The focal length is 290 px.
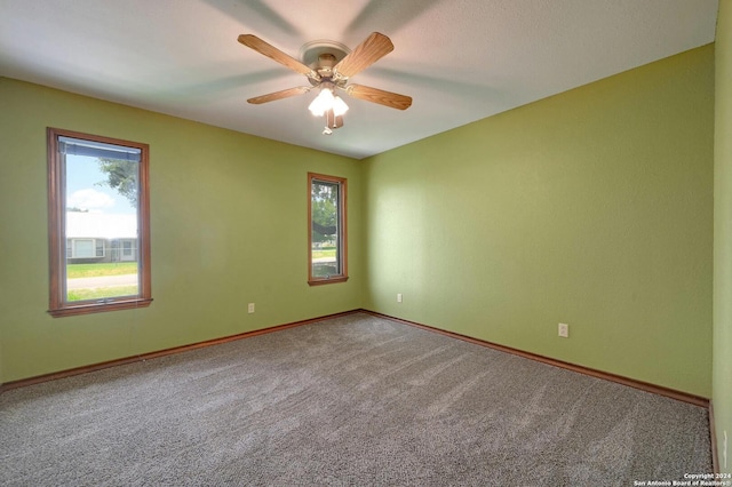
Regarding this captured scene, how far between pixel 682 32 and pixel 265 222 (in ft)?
12.8

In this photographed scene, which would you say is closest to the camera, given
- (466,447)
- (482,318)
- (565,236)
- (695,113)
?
(466,447)

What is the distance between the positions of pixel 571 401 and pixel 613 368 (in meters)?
0.63

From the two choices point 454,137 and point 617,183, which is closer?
point 617,183

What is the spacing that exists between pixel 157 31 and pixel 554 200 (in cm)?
323

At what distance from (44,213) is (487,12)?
358cm

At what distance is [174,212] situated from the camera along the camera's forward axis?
3031 mm

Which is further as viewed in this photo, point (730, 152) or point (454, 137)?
point (454, 137)

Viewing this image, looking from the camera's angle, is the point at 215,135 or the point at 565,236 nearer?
the point at 565,236

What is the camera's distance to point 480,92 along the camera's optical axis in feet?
8.40

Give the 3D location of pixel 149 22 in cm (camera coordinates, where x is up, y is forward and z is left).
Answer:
(129, 171, 126)

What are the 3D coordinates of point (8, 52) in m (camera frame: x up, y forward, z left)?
(1.29, 1.97, 2.40)

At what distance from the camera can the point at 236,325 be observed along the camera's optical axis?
345 cm

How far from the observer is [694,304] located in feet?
6.58

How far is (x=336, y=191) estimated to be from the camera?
180 inches

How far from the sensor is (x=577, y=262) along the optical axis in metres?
2.54

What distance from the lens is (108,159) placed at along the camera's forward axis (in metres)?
2.75

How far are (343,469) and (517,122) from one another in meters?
3.15

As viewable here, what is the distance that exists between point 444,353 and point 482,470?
1.50m

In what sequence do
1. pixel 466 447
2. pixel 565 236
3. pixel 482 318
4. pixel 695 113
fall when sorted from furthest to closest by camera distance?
pixel 482 318 > pixel 565 236 > pixel 695 113 > pixel 466 447

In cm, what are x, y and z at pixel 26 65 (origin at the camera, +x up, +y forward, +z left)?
(129, 212, 245)

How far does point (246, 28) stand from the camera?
1778mm

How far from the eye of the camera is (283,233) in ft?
12.7
